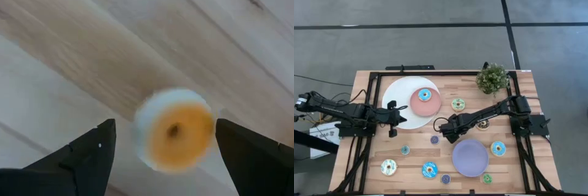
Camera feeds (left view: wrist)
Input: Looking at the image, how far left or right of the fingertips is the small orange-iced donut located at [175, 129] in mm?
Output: right 5 millimetres
